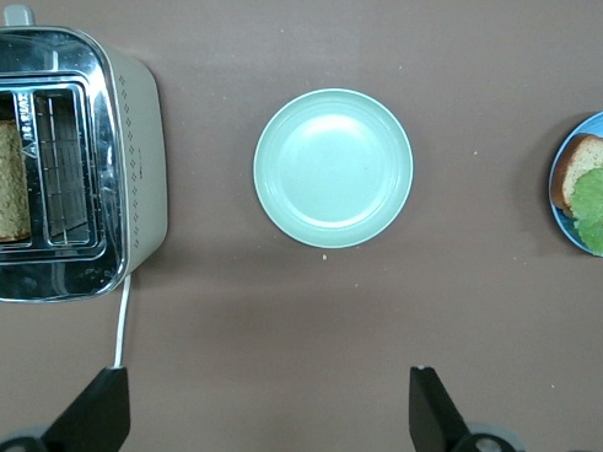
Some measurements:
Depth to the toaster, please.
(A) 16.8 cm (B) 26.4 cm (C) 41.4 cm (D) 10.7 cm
C
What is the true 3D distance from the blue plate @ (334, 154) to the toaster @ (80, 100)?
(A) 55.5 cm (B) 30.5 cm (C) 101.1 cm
B
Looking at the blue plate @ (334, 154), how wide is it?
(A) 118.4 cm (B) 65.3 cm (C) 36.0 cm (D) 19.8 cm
D
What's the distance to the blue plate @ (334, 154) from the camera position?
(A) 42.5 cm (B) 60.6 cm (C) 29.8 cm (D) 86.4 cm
B
